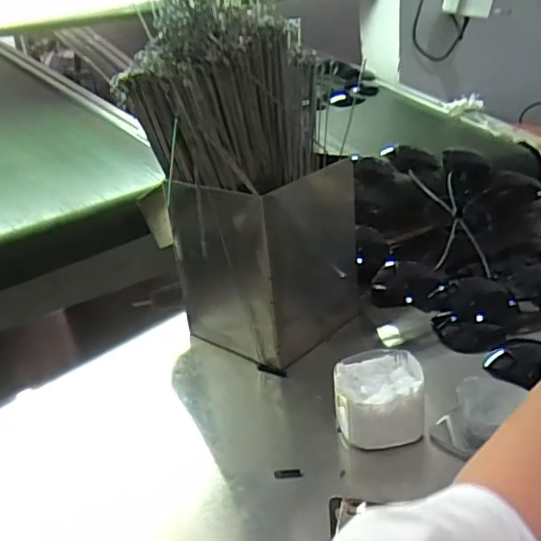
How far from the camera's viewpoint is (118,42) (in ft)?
4.334

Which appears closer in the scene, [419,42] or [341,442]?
[341,442]

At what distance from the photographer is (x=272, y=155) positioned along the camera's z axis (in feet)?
2.073

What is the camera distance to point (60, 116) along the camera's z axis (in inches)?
41.82

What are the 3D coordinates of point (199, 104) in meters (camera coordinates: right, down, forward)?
(-0.066, -0.153, 0.543)

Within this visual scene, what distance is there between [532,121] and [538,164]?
553 millimetres

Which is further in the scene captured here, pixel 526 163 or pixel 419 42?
pixel 419 42

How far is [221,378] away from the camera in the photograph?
64.7cm

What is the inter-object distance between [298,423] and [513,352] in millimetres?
248

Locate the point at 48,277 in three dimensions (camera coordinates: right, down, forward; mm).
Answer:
(-288, 9, 759)

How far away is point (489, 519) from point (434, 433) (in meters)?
0.255

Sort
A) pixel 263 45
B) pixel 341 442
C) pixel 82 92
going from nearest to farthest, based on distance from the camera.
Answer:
pixel 341 442 → pixel 263 45 → pixel 82 92

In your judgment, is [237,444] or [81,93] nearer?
[237,444]

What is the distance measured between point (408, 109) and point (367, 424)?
2.464ft

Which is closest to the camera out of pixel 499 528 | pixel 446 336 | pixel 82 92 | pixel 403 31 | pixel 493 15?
pixel 499 528

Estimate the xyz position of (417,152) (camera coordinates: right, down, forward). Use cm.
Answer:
(23.3, -18.7, 95.5)

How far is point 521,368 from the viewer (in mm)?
625

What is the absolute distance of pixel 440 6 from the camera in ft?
4.637

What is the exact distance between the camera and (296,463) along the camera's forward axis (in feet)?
1.751

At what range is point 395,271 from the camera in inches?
29.67

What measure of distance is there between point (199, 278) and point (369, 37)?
3.220 feet

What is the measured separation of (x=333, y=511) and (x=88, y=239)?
500 mm

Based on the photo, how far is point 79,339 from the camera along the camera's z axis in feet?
2.650
